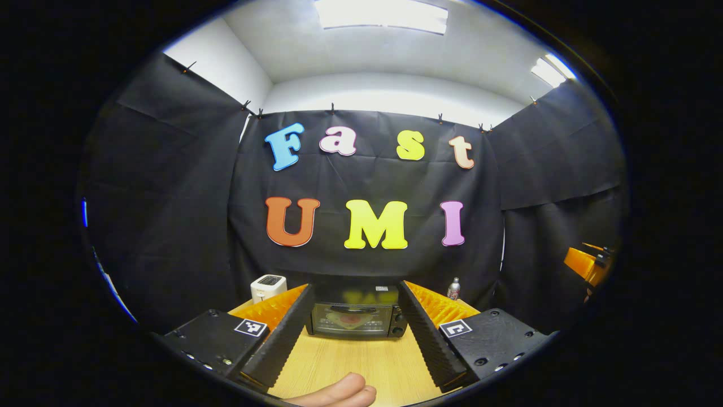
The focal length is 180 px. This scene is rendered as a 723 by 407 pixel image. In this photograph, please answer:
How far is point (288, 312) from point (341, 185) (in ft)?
2.972

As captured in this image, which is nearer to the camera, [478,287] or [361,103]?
[478,287]

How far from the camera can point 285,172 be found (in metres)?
0.969

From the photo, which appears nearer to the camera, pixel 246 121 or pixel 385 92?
pixel 246 121

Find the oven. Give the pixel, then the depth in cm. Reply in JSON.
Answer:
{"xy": [357, 319], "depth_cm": 46.7}

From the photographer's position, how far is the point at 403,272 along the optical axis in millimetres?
869

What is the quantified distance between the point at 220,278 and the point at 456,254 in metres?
1.369

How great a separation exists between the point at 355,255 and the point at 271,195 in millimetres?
596

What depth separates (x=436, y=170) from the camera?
99.8 cm

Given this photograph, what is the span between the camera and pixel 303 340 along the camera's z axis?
16.94 inches

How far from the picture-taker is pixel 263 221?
921 millimetres

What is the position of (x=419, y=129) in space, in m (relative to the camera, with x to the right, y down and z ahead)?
(0.413, -0.605, 1.074)

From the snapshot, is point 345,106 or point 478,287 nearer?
point 478,287

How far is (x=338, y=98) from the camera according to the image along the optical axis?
1235 mm

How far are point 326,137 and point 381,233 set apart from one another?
713 mm

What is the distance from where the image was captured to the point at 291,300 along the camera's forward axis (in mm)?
106

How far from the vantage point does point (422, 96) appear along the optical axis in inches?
49.20

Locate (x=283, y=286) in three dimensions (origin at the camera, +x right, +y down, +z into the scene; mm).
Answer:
(-334, 395, 674)
